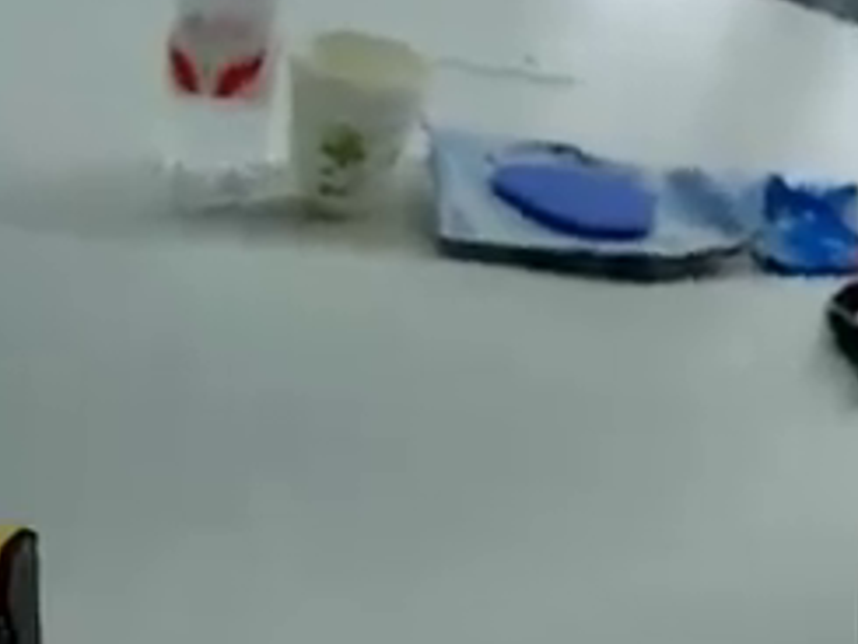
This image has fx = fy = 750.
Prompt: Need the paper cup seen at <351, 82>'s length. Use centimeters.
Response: 9.3 cm.

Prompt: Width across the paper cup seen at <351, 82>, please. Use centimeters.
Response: 6.1 cm.

